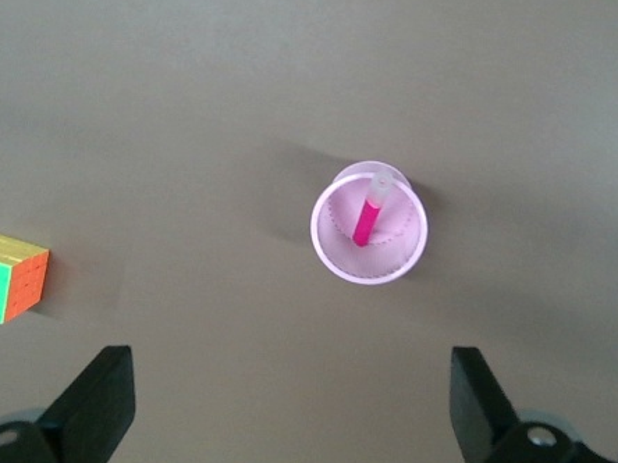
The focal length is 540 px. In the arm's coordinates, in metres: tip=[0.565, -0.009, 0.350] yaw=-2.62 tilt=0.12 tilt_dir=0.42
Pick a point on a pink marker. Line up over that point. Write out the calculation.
Pink marker: pixel (366, 218)
Where the gripper would land: (359, 214)
Error right in the picture ≈ 0.010 m
Error up in the picture ≈ 0.005 m
Picture right, in the arm's axes = (cos(yaw), sin(yaw)) = (cos(-2.62), sin(-2.62)) = (-0.867, -0.498)
Picture up, in the arm's axes = (-sin(yaw), cos(yaw)) = (0.498, -0.867)
Move = error right * picture right + error up * picture up = 0.010 * (-0.867, -0.498) + 0.005 * (0.498, -0.867) = (-0.006, -0.009) m
Target = tip + move = (0.565, -0.009) + (-0.006, -0.009) = (0.559, -0.018) m
Length of the move = sqrt((-0.006)^2 + (-0.009)^2) = 0.011 m
Lined up to begin with (within 0.02 m)? 0.011 < 0.02, so yes
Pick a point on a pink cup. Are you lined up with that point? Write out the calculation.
Pink cup: pixel (327, 241)
Where the gripper would land: (359, 214)
Error right in the picture ≈ -0.023 m
Error up in the picture ≈ -0.014 m
Picture right, in the arm's axes = (cos(yaw), sin(yaw)) = (cos(-2.62), sin(-2.62)) = (-0.867, -0.498)
Picture up, in the arm's axes = (-sin(yaw), cos(yaw)) = (0.498, -0.867)
Move = error right * picture right + error up * picture up = -0.023 * (-0.867, -0.498) + (-0.014) * (0.498, -0.867) = (0.013, 0.024) m
Target = tip + move = (0.565, -0.009) + (0.013, 0.024) = (0.578, 0.015) m
Length of the move = sqrt(0.013^2 + 0.024^2) = 0.027 m
Lined up (within 0.02 m)? 0.027 >= 0.02, so no
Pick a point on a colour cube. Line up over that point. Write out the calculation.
Colour cube: pixel (0, 277)
Where the gripper would land: (359, 214)
Error right in the picture ≈ -0.330 m
Error up in the picture ≈ -0.049 m
Picture right, in the arm's axes = (cos(yaw), sin(yaw)) = (cos(-2.62), sin(-2.62)) = (-0.867, -0.498)
Picture up, in the arm's axes = (-sin(yaw), cos(yaw)) = (0.498, -0.867)
Move = error right * picture right + error up * picture up = -0.330 * (-0.867, -0.498) + (-0.049) * (0.498, -0.867) = (0.262, 0.207) m
Target = tip + move = (0.565, -0.009) + (0.262, 0.207) = (0.827, 0.198) m
Length of the move = sqrt(0.262^2 + 0.207^2) = 0.334 m
Lined up to begin with (within 0.02 m)? 0.334 >= 0.02, so no
